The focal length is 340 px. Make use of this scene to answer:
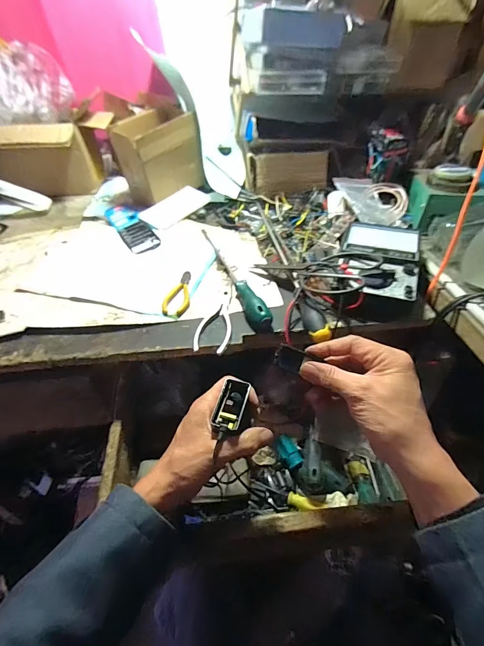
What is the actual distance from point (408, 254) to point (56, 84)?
30.77 inches

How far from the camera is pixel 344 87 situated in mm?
641

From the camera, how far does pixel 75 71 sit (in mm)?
746

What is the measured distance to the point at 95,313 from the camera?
48.4 centimetres

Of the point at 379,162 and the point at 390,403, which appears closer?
the point at 390,403

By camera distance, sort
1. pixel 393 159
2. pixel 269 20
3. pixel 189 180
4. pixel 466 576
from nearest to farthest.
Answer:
pixel 466 576
pixel 269 20
pixel 393 159
pixel 189 180

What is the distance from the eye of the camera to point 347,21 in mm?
495

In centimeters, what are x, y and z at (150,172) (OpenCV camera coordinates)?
(-17.5, -28.6, 64.7)

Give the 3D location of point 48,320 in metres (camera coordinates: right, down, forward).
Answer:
(-0.276, -0.004, 0.483)

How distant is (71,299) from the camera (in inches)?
20.29

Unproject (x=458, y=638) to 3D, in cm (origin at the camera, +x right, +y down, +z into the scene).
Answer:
(15.6, 22.7, 24.5)

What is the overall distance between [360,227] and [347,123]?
0.916ft

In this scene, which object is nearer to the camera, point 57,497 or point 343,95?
point 343,95

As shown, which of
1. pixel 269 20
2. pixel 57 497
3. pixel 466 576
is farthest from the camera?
pixel 57 497

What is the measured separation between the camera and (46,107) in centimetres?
71.8

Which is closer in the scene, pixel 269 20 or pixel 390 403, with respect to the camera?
pixel 390 403

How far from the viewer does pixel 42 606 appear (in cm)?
26.8

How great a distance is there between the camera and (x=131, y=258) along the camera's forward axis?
58.6cm

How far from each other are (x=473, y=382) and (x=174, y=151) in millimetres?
755

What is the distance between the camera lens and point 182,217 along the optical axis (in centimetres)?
67.9

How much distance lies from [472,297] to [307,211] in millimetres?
309

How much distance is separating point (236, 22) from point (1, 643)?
2.959ft

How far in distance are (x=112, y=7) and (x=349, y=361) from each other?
0.872m
